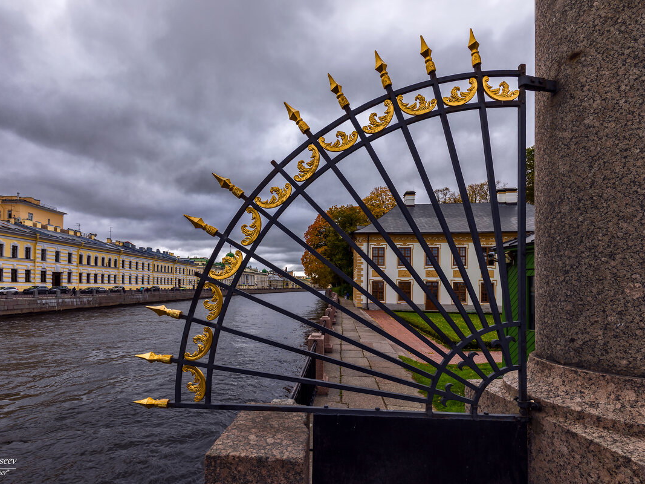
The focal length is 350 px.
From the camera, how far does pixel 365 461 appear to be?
5.80 feet

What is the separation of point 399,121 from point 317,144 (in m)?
0.45

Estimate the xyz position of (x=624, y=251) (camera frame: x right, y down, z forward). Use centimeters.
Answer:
(132, 4, 160)

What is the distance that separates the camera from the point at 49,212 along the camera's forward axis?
48.2m

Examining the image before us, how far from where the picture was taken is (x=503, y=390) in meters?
1.99

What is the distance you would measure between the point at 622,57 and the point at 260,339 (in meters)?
2.24

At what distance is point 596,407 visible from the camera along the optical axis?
1.55 metres

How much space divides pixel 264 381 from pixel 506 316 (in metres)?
7.67

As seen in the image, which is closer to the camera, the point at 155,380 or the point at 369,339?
the point at 155,380

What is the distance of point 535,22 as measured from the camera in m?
2.14

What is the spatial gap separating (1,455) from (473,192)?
35.2 meters

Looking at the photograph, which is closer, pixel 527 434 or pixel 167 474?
pixel 527 434

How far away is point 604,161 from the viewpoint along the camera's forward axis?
1669 millimetres

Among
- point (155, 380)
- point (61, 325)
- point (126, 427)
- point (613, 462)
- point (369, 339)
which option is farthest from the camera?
point (61, 325)

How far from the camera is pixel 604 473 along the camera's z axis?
1.40 metres

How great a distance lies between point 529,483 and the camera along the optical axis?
1.72 m

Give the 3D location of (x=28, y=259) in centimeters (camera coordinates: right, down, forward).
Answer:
(-2714, 164, 3181)

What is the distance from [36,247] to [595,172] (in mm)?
41676

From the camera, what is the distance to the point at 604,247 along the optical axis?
1.64 metres

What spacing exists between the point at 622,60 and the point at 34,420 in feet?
28.6

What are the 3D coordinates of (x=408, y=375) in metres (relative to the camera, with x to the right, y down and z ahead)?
(1.58, 2.48, 6.65)

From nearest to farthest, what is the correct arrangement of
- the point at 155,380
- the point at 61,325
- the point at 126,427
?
1. the point at 126,427
2. the point at 155,380
3. the point at 61,325

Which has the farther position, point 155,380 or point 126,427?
point 155,380
